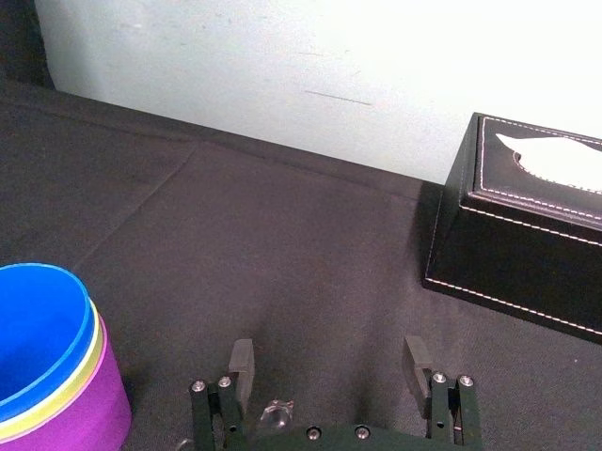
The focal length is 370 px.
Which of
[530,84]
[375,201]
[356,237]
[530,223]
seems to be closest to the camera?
[530,223]

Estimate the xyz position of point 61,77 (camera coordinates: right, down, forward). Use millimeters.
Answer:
(-560, -356, 845)

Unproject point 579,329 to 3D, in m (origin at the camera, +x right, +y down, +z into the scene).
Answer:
(0.199, 0.071, 0.266)

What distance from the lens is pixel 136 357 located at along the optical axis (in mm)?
239

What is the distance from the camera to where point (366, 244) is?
327 millimetres

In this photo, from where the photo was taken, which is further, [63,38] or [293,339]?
[63,38]

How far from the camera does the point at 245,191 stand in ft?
1.210

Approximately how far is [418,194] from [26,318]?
1.098 ft

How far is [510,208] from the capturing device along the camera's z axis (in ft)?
0.738

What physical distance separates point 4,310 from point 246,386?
11.5 centimetres

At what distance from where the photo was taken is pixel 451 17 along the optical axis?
51.6 cm

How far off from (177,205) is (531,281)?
0.298 m

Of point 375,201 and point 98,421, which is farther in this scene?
point 375,201

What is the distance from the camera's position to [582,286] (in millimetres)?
241

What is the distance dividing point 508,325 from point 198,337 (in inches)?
8.89

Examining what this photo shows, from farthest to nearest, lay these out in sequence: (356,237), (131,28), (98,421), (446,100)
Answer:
(131,28)
(446,100)
(356,237)
(98,421)

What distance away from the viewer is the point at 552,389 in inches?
9.52

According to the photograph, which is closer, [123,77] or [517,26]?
[517,26]

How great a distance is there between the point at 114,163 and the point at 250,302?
0.232m

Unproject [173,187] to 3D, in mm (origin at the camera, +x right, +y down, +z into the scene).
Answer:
(-130, -44, 366)

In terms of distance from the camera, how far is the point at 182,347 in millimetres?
246

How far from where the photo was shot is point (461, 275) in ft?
0.896

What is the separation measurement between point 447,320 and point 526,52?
1.462 feet
